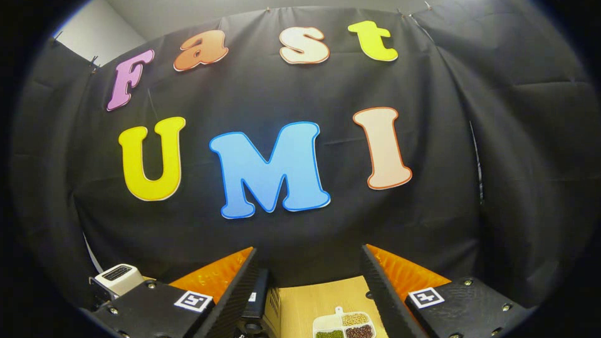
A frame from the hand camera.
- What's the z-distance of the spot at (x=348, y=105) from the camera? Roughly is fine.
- 598 millimeters.
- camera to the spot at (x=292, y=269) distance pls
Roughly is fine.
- 589 millimeters.
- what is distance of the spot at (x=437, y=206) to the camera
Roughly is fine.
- 592 millimeters.
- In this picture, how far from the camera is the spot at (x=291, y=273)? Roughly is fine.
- 590 millimeters.
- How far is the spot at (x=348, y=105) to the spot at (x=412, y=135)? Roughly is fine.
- 249 millimeters.
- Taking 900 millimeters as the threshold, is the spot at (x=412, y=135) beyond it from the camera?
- Nope.
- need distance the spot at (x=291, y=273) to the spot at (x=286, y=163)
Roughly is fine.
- 415 millimeters.
